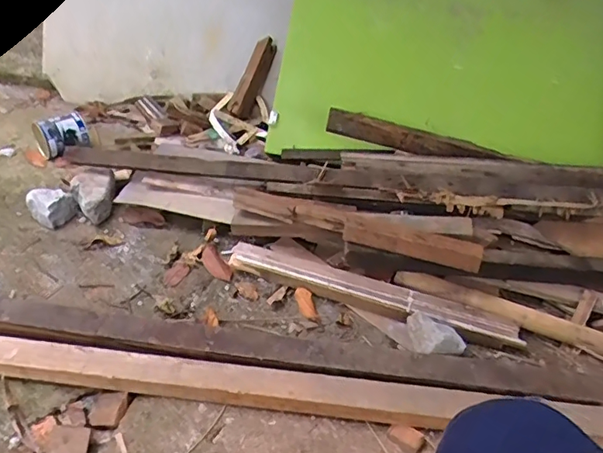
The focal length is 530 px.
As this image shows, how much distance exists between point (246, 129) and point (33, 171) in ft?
1.975

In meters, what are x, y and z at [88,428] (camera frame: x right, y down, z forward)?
(-0.364, 0.345, 0.900)

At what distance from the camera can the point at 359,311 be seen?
1128mm

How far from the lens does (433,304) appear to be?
112.2 cm

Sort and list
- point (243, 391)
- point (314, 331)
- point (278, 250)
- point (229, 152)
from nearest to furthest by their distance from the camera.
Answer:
1. point (243, 391)
2. point (314, 331)
3. point (278, 250)
4. point (229, 152)

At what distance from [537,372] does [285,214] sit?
590mm

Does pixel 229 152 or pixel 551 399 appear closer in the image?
pixel 551 399

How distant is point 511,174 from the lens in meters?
1.291

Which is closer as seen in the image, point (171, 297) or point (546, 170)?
point (171, 297)

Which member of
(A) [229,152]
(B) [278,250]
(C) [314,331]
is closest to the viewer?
(C) [314,331]

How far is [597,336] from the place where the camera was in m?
1.107

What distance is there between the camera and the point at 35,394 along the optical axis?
36.95 inches

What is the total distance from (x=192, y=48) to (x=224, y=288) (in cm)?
81.9

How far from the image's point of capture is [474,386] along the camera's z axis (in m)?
0.936

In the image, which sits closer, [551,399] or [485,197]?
[551,399]

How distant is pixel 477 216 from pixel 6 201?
46.18 inches

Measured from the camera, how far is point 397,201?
1.208 metres

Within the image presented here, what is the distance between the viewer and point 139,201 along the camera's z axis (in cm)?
131.9

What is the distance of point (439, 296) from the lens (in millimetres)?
1134

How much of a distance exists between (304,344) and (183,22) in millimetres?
1050

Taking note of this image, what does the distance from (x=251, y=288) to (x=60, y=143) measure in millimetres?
736

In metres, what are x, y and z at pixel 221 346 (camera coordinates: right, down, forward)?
(-0.148, 0.221, 0.973)

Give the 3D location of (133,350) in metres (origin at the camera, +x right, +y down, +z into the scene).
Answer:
(-0.309, 0.228, 0.970)
